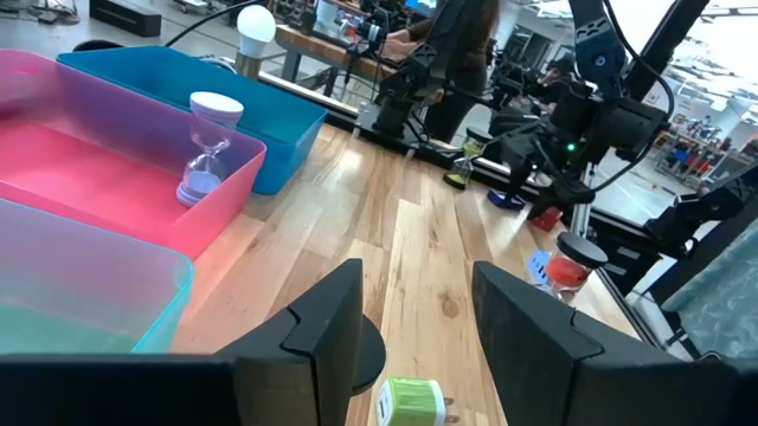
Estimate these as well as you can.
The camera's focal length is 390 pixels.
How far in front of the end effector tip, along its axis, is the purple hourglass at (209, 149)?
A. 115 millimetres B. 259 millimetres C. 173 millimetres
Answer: B
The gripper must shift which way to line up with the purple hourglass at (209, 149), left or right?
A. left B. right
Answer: A
